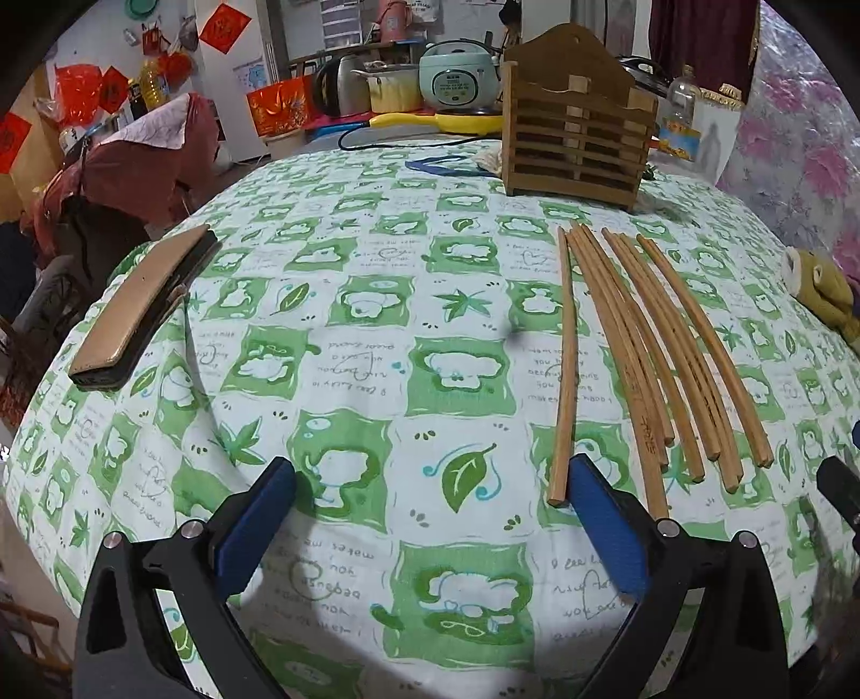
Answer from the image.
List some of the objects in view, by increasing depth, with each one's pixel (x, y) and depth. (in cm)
1. wooden chopstick: [556, 495], 10.2 cm
2. wooden chopstick: [694, 465], 10.4 cm
3. wooden chopstick: [640, 366], 14.0 cm
4. wooden chopstick: [652, 362], 14.6 cm
5. wooden chopstick: [606, 304], 17.1 cm
6. wooden utensil holder: [590, 138], 22.8 cm
7. blue strap: [425, 165], 32.0 cm
8. yellow plastic handle: [389, 119], 51.0 cm

